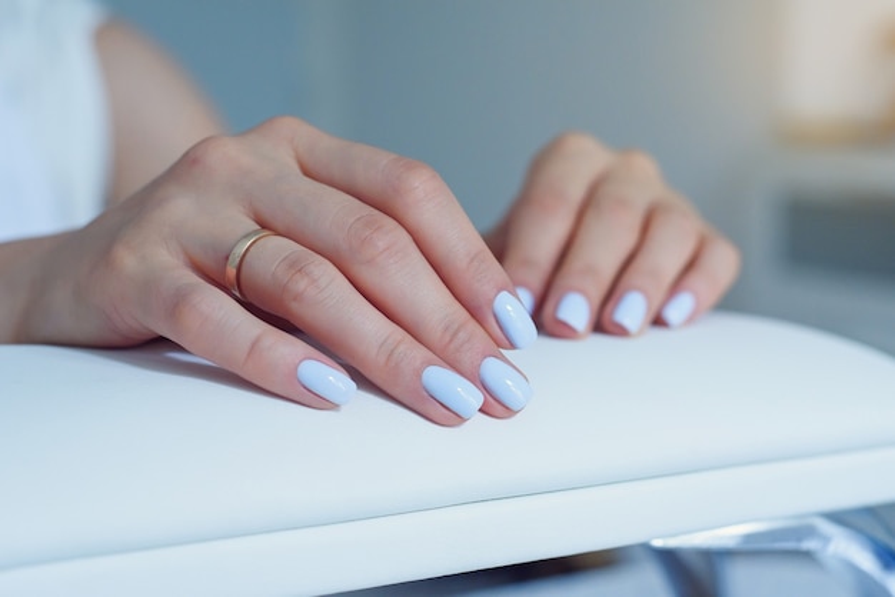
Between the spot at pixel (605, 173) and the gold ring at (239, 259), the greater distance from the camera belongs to the spot at pixel (605, 173).
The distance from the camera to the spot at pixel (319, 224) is 48 cm.
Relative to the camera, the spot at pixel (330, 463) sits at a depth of 38 cm.
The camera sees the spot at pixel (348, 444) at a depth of 39 cm.
